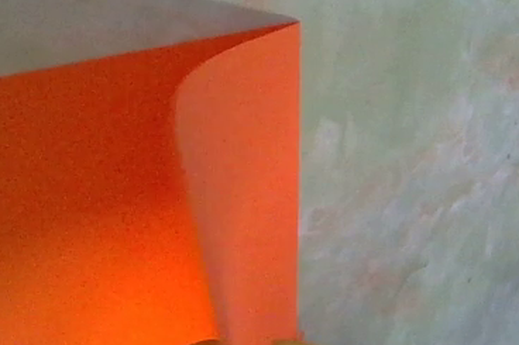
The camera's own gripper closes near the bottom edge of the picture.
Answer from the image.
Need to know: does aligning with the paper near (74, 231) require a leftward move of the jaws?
yes
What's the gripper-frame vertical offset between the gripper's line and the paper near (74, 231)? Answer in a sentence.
The gripper-frame vertical offset from the gripper line to the paper near (74, 231) comes out to 0.6 centimeters up.
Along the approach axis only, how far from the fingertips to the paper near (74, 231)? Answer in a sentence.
Counting only the direction the gripper points, the paper near (74, 231) is ahead of the jaw tips by 2.0 centimeters.
